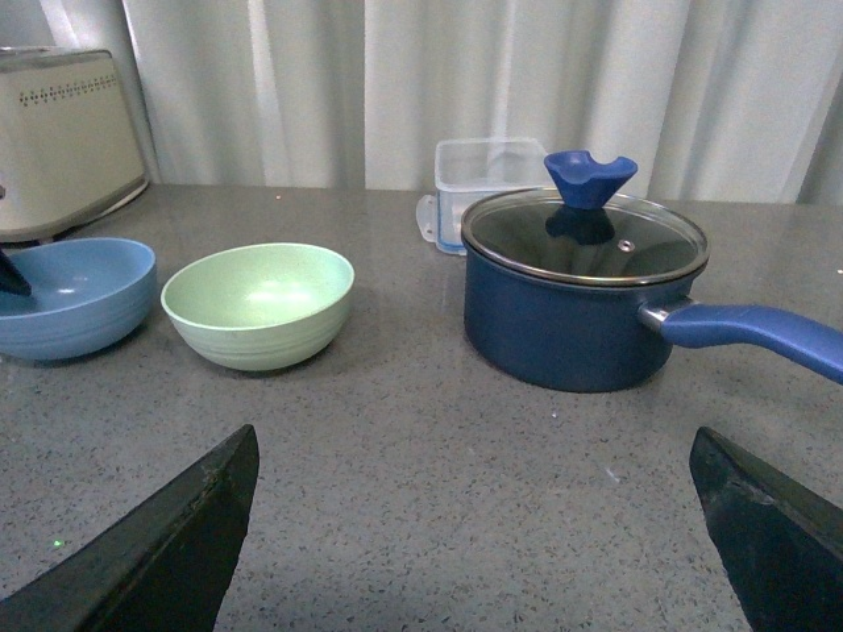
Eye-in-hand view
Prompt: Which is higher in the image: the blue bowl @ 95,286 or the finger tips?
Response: The blue bowl @ 95,286

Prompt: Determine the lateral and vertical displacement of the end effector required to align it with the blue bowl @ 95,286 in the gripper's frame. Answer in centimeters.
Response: left by 28.7 / down by 12.5

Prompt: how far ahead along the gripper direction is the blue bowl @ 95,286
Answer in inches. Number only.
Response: 12.6

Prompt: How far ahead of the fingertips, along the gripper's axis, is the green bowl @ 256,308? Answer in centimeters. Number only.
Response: 29.6

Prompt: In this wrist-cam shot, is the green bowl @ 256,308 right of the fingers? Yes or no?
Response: No

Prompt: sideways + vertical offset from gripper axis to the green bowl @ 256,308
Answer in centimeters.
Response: left by 14.3 / down by 13.3

